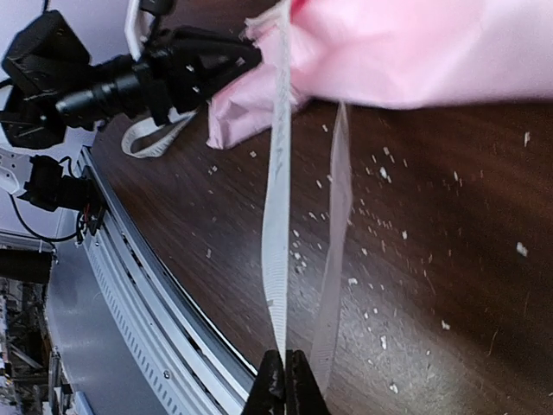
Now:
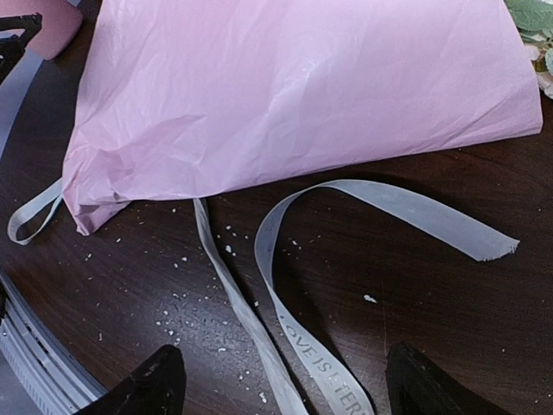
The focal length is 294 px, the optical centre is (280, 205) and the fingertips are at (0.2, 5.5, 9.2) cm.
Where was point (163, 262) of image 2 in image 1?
[305, 180]
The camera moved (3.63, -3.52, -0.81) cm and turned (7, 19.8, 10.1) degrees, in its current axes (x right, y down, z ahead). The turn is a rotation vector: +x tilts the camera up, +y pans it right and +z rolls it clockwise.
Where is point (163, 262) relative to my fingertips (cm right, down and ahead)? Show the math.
Match in image 1: (305, 180)
Lens distortion: too large to triangulate
Depth ≈ 22.5 cm
Right of the camera ≈ -9.6 cm
Down from the camera ≈ 4.7 cm
From the fingertips = (right, down, depth) - fingertips = (-9.6, 4.7, 22.5) - (0.2, 5.5, 9.2) = (-9.8, -0.8, 13.3) cm
Between the fingers? no
